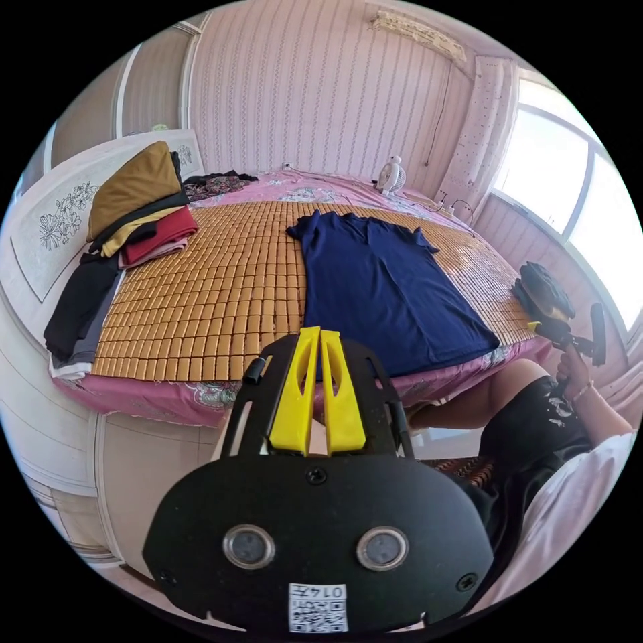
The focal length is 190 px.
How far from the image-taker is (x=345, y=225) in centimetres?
81.2

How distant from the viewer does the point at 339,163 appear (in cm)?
183.1

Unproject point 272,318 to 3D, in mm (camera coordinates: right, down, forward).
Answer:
(-119, -23, 429)

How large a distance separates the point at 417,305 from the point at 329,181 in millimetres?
1700

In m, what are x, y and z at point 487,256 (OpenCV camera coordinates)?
(1.201, -0.528, 1.011)

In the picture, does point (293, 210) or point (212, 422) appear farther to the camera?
point (293, 210)

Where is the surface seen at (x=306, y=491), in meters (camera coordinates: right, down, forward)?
(-0.005, 0.047, 0.042)

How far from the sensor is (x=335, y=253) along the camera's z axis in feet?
2.097

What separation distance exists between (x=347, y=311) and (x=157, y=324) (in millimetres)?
504

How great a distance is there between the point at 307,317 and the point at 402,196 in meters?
1.894

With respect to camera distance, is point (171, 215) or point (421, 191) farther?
point (421, 191)

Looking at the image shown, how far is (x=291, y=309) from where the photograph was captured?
45.7 centimetres

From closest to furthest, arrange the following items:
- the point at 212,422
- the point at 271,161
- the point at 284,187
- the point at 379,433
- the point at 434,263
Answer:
the point at 379,433, the point at 212,422, the point at 434,263, the point at 284,187, the point at 271,161

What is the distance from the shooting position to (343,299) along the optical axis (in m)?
0.498

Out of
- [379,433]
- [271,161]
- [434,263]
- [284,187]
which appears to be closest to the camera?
[379,433]

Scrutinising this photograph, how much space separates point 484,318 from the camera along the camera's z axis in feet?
1.823

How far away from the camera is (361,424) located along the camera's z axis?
6.6 centimetres

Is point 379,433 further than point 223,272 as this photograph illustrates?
No

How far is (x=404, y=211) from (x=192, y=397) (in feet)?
5.234

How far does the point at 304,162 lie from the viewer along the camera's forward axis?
1774 mm

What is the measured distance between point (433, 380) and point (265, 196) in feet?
4.447

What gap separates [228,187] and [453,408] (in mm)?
2017

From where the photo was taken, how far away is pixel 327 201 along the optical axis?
1074 mm
